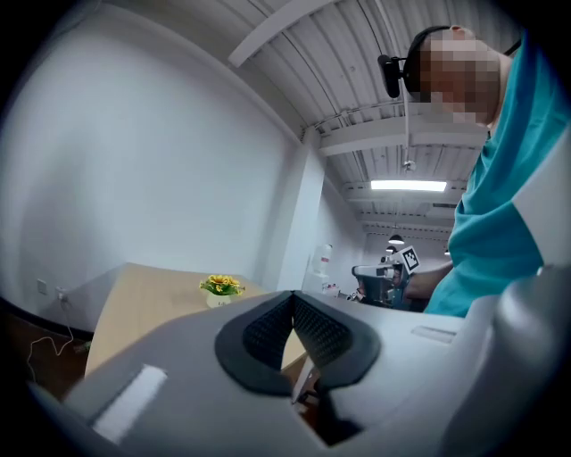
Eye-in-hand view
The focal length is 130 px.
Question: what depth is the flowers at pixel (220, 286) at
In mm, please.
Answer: 576

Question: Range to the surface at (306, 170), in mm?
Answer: 1616

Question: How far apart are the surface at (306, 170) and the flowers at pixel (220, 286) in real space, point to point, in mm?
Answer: 1541

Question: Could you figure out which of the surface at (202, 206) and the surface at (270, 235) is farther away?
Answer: surface at (270, 235)

